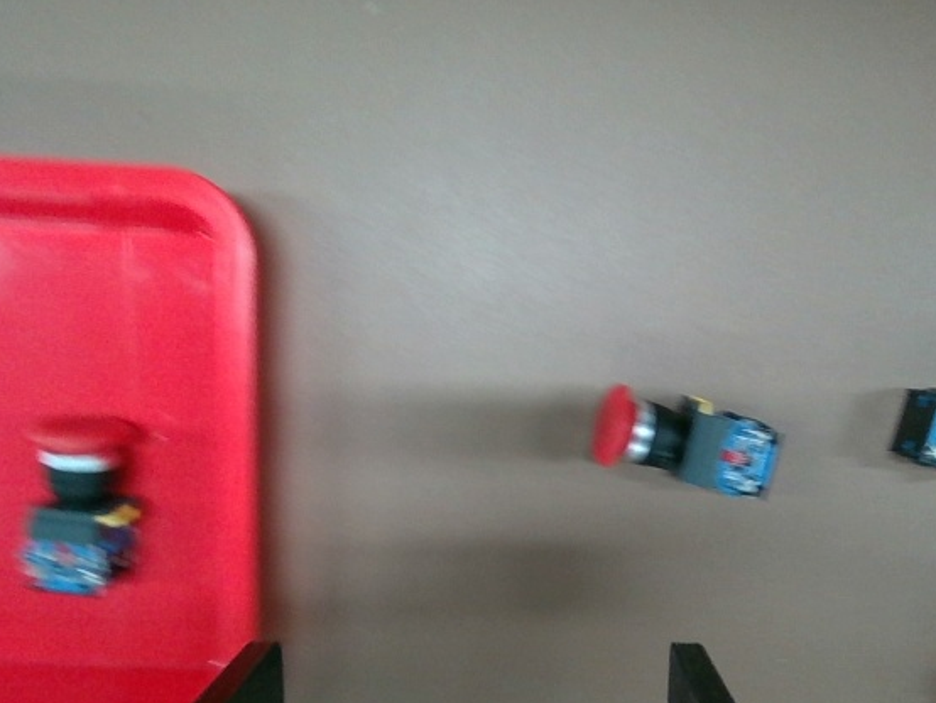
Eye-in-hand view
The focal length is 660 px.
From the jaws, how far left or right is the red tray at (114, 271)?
left 0.181 metres
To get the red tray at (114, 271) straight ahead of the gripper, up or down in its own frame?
up
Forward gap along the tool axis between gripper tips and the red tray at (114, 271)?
0.152 metres
